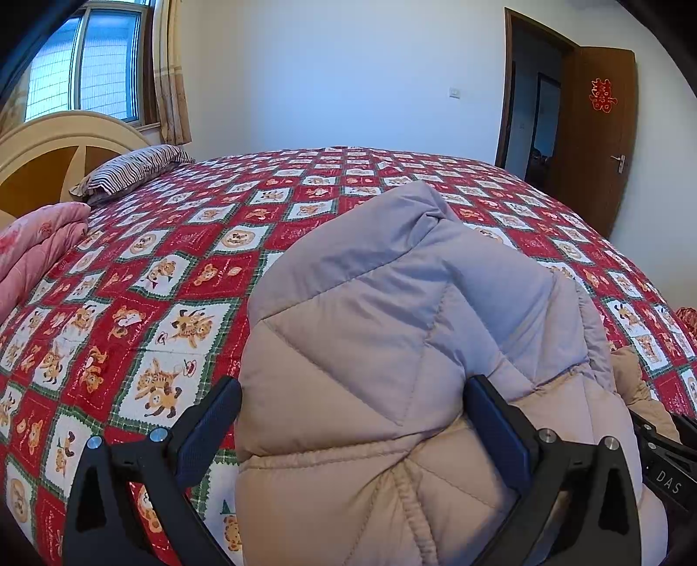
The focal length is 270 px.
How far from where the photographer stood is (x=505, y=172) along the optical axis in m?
0.898

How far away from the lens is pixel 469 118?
160.4 centimetres

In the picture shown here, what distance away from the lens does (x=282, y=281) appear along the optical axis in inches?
4.70

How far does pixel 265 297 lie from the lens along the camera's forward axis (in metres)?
0.119

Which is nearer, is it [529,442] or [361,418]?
[529,442]

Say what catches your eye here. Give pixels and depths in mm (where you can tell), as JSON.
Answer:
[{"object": "bedspread", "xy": [183, 279], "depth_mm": 288}, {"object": "striped pillow", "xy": [130, 172]}, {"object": "patterned curtain", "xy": [172, 74]}, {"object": "brown door", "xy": [597, 131]}, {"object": "window", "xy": [82, 61]}, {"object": "red double-happiness character", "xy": [603, 95]}]

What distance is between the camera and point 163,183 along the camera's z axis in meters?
0.773

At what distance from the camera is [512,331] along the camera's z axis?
0.110 metres

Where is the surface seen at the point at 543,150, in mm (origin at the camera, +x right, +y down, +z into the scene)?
(2940, -2302, 2845)

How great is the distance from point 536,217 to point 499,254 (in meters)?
0.539

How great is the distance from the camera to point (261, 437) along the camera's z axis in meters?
0.092

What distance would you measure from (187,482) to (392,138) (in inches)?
84.24

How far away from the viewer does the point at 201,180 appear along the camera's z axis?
69.8 centimetres

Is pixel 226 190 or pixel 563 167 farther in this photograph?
pixel 563 167

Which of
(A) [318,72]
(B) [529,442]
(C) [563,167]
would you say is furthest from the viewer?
(C) [563,167]

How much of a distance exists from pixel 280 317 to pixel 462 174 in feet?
2.817

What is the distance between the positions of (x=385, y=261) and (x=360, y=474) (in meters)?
0.086

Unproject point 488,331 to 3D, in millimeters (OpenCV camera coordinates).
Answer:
(63, 14, 111)
